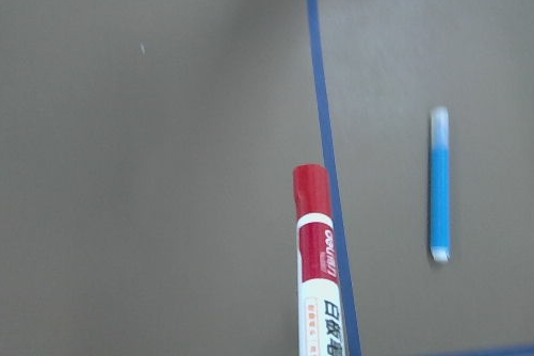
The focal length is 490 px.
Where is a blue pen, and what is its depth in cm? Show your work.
Location: (439, 194)
Endpoints: (440, 107), (440, 261)
Apparent size = 261 - 107 = 154 px
Physical size ≈ 14.3 cm
Depth = focal length · physical size / apparent size = 490 · 14.3 / 154 = 45.5 cm
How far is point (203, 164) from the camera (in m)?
0.433
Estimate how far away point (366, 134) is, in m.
0.451
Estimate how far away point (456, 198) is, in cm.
44.8
